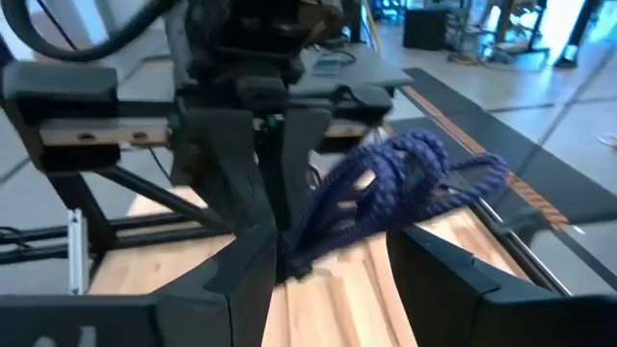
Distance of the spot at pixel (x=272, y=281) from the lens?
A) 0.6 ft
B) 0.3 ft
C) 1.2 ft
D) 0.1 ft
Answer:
B
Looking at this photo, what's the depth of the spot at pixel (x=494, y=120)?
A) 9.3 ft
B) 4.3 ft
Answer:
A
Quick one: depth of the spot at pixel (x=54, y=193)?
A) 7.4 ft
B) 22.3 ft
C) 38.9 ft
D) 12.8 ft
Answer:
A
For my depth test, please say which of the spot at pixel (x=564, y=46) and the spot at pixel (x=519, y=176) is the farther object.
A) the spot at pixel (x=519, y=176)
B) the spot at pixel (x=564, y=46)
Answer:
B
